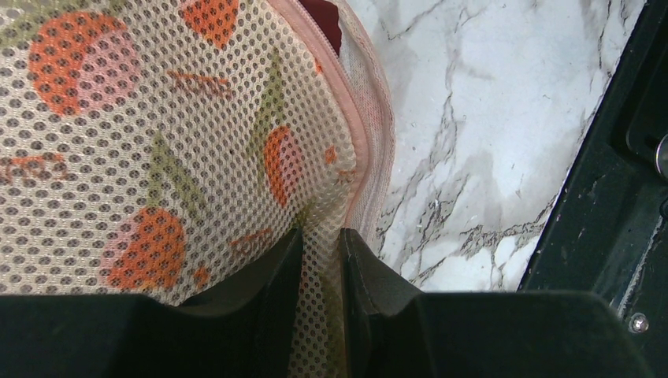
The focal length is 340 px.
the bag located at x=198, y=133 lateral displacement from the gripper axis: Left by 4.0 cm
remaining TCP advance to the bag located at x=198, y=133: 1.0 cm
